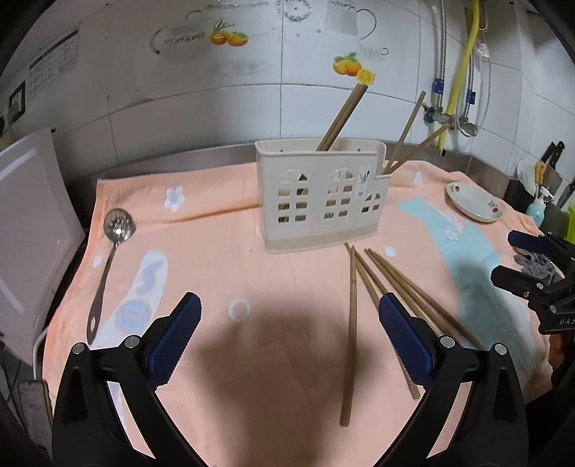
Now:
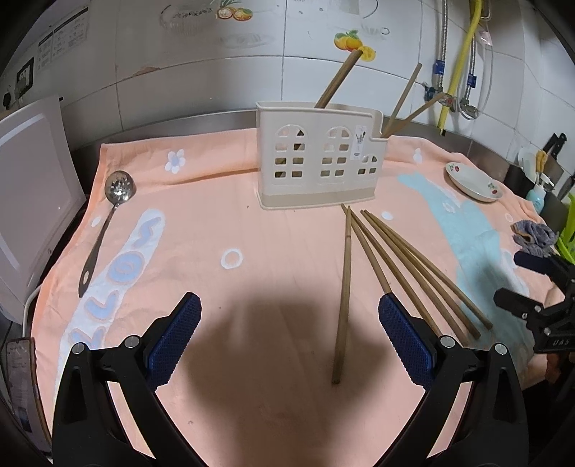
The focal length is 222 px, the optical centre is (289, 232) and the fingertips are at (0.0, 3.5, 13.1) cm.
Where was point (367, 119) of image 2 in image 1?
[370, 157]
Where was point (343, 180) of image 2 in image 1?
[347, 220]
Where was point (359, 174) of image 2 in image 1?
[362, 212]
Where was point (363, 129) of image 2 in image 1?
[367, 169]
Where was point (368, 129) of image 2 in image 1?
[372, 168]
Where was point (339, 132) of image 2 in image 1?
[342, 173]
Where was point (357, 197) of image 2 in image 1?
[360, 234]
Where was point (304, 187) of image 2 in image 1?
[308, 230]
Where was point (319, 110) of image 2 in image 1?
[322, 153]
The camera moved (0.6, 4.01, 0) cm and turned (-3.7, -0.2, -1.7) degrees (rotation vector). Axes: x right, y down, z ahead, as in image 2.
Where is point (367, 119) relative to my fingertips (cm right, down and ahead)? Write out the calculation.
Match in image 1: (370, 157)
Lens distortion: too large to triangulate
Estimated depth: about 25.1 cm
Right of the camera: about 10.1 cm
Down from the camera: about -14.9 cm
Offset = (right, down, depth) - fingertips = (10.1, -14.9, 25.1) - (0.0, 3.5, 13.1) = (10.1, -18.4, 12.0) cm
If I closed now, would that point be between the fingertips? no
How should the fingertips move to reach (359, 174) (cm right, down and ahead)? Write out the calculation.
Match in image 1: (362, 212)
Lens distortion: too large to triangulate
Estimated depth: about 31.1 cm
Right of the camera: about 10.3 cm
Down from the camera: about -8.6 cm
Offset = (right, down, depth) - fingertips = (10.3, -8.6, 31.1) - (0.0, 3.5, 13.1) = (10.3, -12.1, 18.0) cm
If I closed now, would that point be between the fingertips? no
